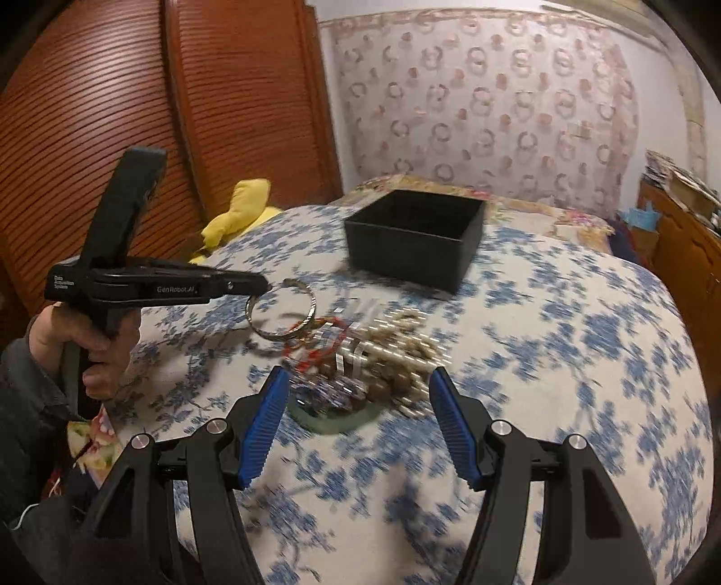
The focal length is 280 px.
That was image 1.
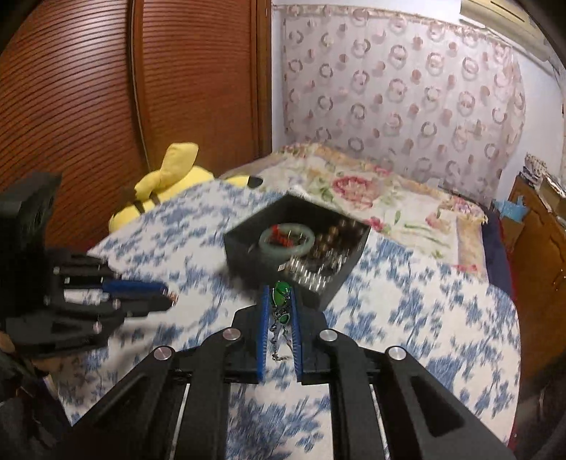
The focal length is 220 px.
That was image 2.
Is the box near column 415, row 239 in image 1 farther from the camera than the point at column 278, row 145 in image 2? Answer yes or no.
No
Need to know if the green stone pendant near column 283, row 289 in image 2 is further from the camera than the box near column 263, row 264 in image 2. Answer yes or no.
No
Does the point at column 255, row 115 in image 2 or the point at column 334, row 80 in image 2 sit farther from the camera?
point at column 334, row 80 in image 2
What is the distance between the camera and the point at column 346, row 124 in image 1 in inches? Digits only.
78
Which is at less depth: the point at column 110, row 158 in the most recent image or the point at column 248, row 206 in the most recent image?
point at column 248, row 206 in the most recent image
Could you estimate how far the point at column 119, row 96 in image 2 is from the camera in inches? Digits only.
21
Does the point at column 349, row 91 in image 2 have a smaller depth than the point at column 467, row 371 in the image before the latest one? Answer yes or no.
No
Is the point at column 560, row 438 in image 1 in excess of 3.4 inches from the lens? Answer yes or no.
Yes
